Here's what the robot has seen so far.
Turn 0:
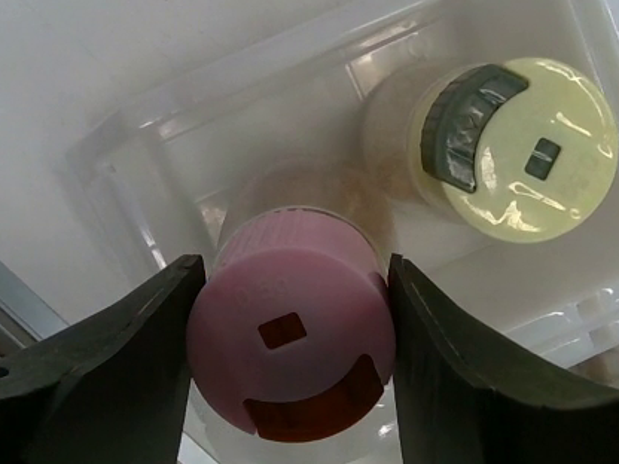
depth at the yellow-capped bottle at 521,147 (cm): 14.1
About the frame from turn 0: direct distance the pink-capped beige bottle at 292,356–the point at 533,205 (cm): 7.0
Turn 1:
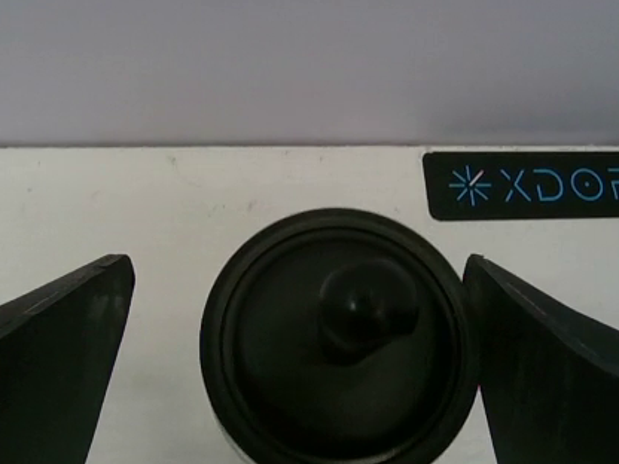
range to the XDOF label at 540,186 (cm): 26.5
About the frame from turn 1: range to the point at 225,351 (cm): 12.3
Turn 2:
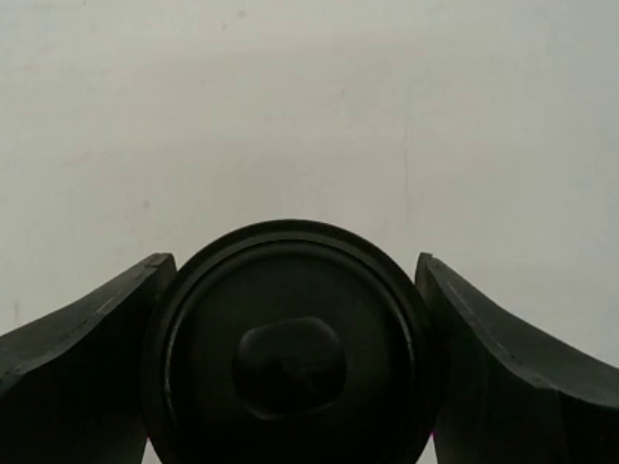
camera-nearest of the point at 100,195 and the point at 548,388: point at 548,388
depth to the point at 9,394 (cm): 7.1
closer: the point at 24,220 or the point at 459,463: point at 459,463
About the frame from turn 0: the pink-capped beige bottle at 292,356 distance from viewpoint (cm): 12.7
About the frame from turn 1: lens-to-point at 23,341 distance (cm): 9.8
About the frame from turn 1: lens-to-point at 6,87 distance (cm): 22.1
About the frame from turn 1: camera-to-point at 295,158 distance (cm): 26.0
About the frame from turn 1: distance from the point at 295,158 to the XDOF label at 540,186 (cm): 11.3
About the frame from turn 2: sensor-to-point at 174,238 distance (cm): 23.3
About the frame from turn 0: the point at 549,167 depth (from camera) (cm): 14.2
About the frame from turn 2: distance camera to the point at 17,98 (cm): 24.6
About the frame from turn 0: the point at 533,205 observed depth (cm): 14.4
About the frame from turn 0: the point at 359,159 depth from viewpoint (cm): 24.7
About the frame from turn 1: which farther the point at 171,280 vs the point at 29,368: point at 171,280
